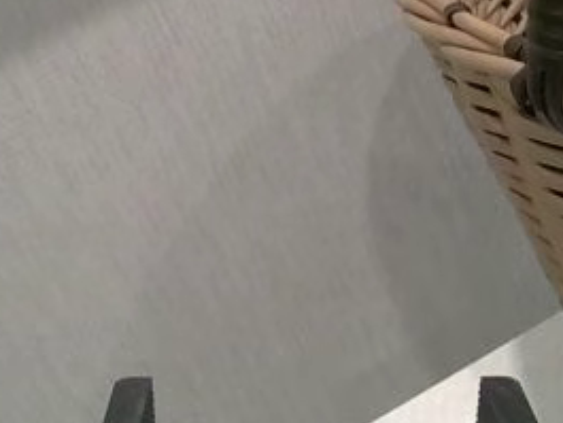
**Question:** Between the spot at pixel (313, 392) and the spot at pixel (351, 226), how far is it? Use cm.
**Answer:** approximately 14.4 cm

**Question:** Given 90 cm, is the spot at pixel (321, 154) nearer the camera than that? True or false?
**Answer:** true

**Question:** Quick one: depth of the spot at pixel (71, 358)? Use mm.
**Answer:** approximately 578 mm

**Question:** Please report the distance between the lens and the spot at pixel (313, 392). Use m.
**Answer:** approximately 0.661 m

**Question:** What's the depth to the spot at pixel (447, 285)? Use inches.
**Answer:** approximately 26.0 in

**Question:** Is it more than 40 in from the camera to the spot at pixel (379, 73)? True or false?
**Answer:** false

